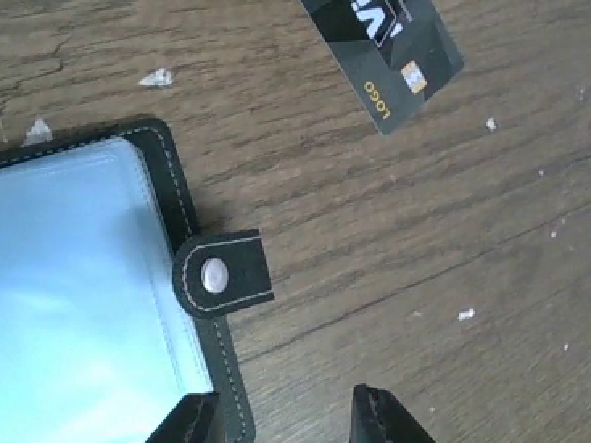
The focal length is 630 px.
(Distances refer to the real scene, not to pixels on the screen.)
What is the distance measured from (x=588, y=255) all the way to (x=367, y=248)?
12.4cm

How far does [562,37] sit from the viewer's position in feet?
0.936

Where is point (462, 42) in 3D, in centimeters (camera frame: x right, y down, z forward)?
(6.8, -7.2, 25.4)

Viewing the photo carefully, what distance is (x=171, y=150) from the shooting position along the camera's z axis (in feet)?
0.616

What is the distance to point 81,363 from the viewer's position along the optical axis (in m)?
0.166

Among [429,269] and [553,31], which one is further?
[553,31]

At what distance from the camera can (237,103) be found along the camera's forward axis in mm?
203

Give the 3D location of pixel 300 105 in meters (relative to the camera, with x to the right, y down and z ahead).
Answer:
(0.002, -0.040, 0.215)

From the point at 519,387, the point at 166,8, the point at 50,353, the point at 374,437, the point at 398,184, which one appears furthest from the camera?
the point at 519,387

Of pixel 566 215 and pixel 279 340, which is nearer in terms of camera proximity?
pixel 279 340

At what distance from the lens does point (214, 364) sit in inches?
7.47

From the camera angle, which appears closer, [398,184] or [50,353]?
[50,353]

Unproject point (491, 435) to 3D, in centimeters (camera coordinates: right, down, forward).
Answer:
(7.8, 8.6, 25.6)

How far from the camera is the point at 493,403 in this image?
25.7cm

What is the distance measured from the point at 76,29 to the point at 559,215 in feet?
0.700

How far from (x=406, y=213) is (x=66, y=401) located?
13.4 centimetres

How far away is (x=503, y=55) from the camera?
0.266 m

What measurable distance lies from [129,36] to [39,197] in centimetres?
5.7

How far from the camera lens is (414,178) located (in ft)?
0.785

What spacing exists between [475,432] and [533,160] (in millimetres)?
116

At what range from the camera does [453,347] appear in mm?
247

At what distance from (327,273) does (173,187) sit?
6.4 cm

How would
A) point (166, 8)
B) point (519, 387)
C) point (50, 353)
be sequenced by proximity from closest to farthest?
point (50, 353)
point (166, 8)
point (519, 387)
